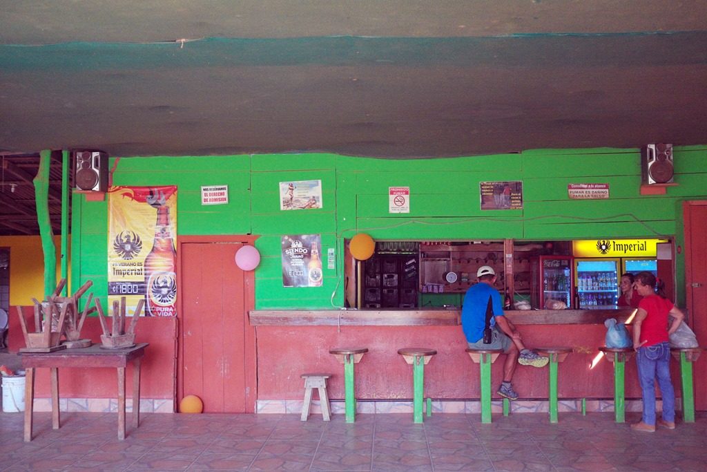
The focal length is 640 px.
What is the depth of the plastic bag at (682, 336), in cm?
673.0
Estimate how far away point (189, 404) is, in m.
7.441
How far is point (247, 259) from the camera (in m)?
7.391
